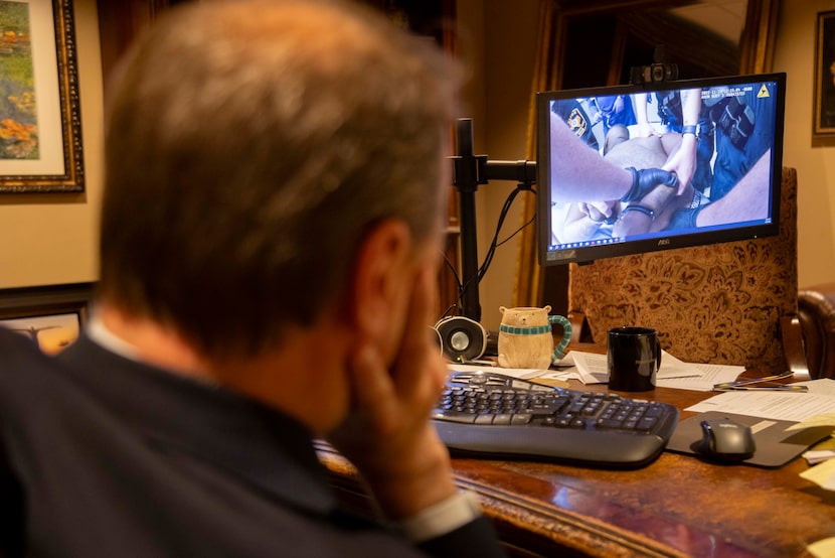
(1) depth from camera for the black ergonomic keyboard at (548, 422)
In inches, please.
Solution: 66.1 inches
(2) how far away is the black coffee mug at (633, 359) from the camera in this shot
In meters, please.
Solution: 1.947 meters
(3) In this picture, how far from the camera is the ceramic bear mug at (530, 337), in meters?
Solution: 2.128 meters
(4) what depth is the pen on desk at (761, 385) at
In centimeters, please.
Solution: 198.3 centimeters
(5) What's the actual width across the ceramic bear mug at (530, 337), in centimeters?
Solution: 13.0 centimeters
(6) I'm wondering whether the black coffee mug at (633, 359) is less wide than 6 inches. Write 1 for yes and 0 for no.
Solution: 1
